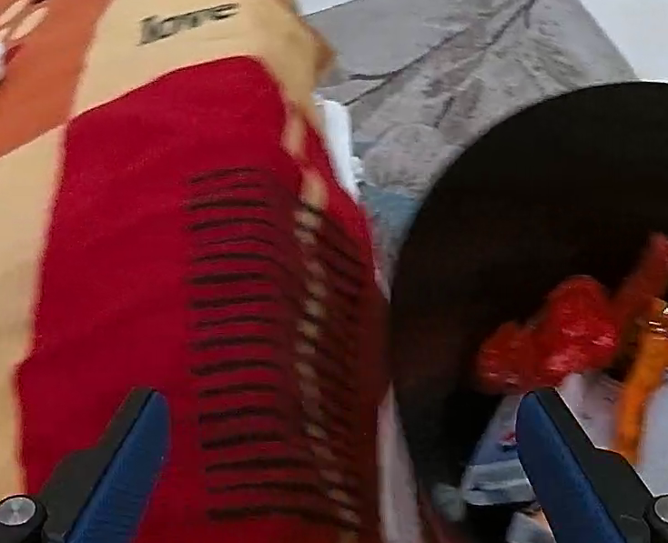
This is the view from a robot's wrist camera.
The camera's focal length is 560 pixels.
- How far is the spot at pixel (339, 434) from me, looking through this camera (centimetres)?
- 18.5 cm
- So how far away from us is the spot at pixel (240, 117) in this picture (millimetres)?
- 226 mm
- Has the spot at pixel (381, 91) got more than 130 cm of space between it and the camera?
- No
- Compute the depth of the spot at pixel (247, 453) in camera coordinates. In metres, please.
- 0.150 m
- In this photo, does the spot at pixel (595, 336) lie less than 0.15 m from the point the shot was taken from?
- No
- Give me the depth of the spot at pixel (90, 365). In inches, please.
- 6.9 in
